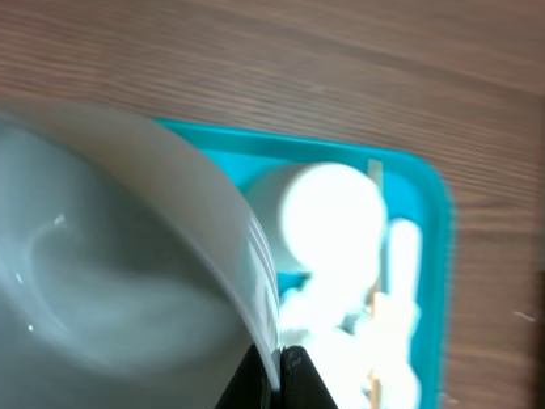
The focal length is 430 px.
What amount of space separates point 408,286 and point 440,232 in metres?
0.047

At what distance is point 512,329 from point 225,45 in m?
0.316

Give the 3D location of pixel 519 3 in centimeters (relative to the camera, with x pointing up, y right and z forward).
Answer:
(16.8, 20.7, 35.3)

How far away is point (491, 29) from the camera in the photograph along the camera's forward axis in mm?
346

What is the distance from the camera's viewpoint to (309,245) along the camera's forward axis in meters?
0.214

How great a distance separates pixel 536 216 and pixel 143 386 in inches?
13.45

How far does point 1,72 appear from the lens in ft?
0.853

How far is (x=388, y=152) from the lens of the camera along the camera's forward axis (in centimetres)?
30.3

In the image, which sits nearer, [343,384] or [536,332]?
[343,384]

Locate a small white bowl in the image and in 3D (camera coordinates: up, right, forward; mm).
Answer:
(55,253), at (-16, -71, 139)

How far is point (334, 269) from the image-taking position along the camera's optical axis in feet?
0.718

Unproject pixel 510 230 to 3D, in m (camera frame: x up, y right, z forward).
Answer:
(-0.021, 0.195, 0.344)

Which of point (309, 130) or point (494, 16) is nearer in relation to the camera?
point (309, 130)

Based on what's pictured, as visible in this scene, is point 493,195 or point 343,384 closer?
point 343,384

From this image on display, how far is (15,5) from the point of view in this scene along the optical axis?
0.262 meters

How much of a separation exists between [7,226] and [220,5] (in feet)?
0.720

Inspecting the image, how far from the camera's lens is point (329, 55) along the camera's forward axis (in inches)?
12.24

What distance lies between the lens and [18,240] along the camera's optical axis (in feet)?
0.442
